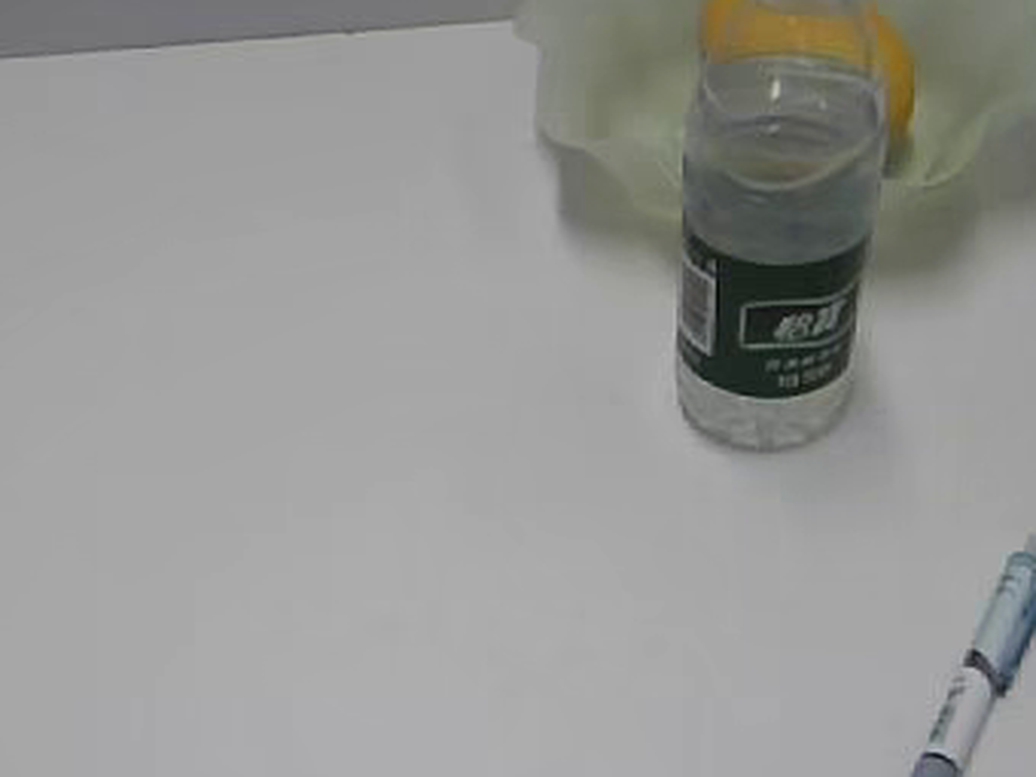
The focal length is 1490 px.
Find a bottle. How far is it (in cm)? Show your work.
Position in the image: (790, 114)
Edge pixels: (683, 180), (878, 186)
Size in the image = √((878 - 683)² + (186 - 180)²) = 195 px
Real size ≈ 5.7 cm
Depth = focal length × real size / size in the image = 1490 × 5.7 / 195 = 43.6 cm
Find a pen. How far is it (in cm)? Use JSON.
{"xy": [1016, 610], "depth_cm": 44.4}
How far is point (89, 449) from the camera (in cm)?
51.2
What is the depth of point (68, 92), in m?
0.664
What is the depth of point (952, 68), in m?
0.619
